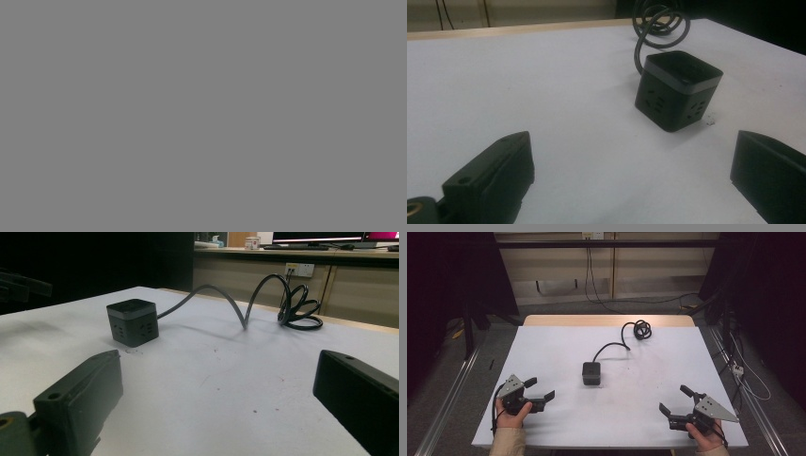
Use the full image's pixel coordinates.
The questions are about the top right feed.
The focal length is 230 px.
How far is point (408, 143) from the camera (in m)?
0.17
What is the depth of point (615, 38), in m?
0.41
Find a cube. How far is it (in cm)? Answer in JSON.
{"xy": [677, 90], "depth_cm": 20.1}
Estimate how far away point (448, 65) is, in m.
0.26
